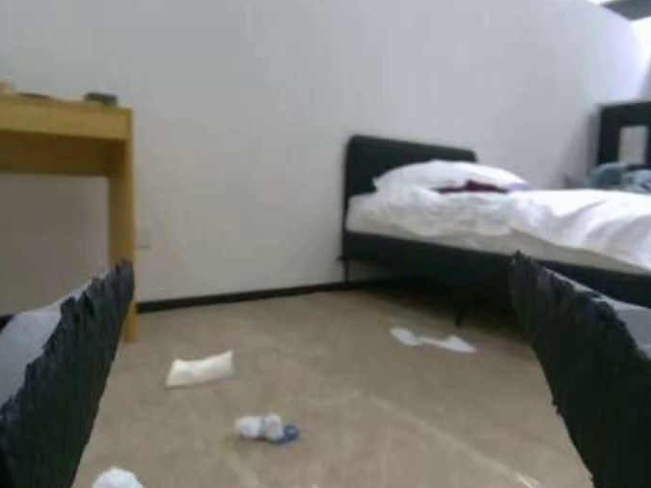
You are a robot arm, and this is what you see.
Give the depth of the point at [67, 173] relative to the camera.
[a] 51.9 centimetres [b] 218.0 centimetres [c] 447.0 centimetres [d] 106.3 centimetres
[b]
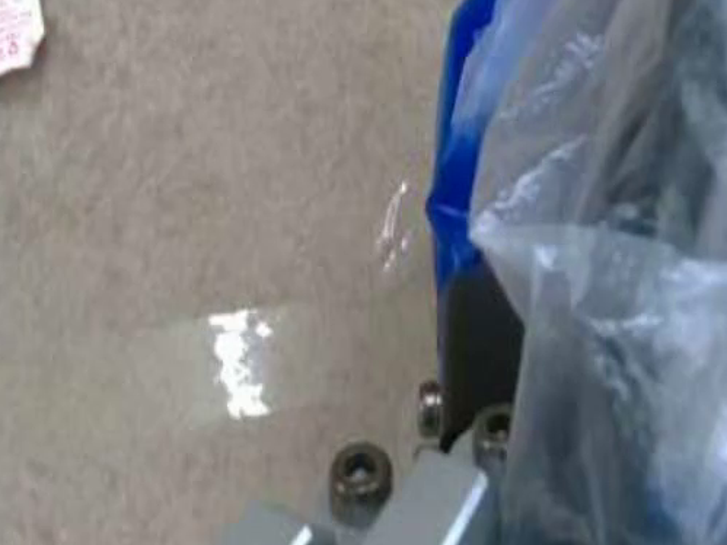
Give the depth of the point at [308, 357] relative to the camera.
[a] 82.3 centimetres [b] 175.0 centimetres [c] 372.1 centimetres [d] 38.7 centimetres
[d]
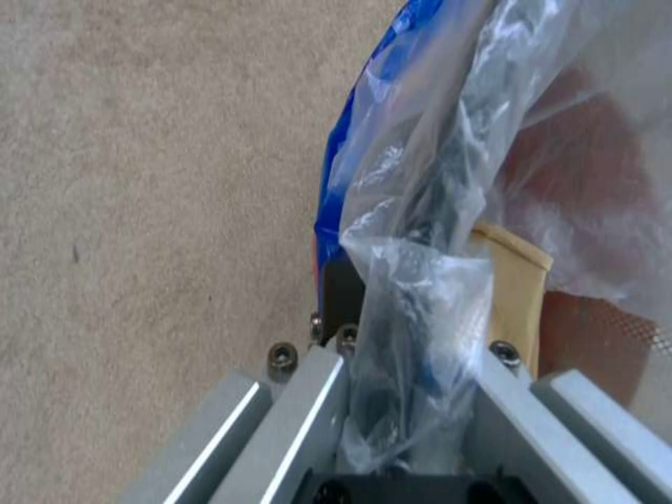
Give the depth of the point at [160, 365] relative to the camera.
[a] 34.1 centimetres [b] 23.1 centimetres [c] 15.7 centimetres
[a]
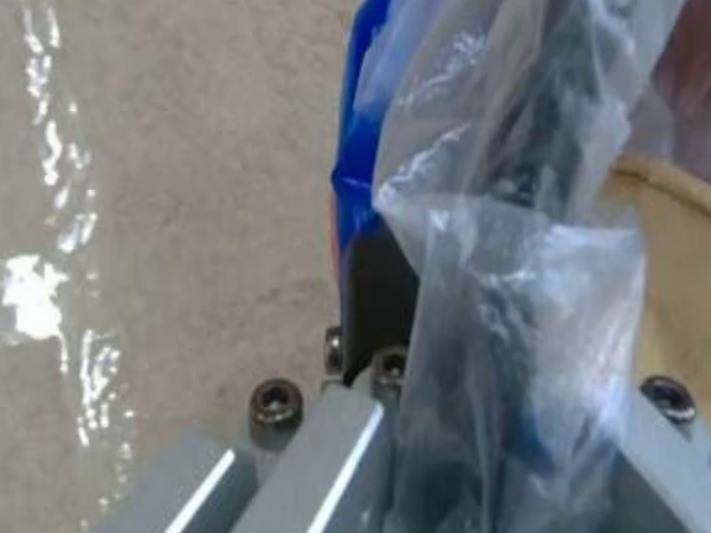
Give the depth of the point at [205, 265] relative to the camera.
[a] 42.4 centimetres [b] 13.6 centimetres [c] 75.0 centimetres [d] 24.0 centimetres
[a]
